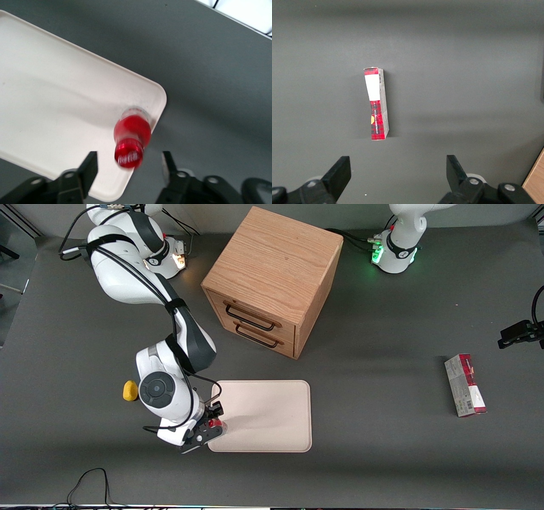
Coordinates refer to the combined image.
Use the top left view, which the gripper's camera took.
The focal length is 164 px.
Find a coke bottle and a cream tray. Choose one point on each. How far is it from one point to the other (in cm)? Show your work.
Coke bottle: at (132, 136), depth ≈ 17.3 cm
Cream tray: at (51, 97), depth ≈ 32.6 cm
Difference in the image plane ≈ 17.4 cm
Depth difference = 32.6 - 17.3 = 15.3 cm
Straight-line distance = √(difference in the image plane² + depth difference²) = √(17.4² + 15.3²) = 23.2 cm
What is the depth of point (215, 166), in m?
0.35
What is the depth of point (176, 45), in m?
0.32
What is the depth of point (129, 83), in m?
0.33
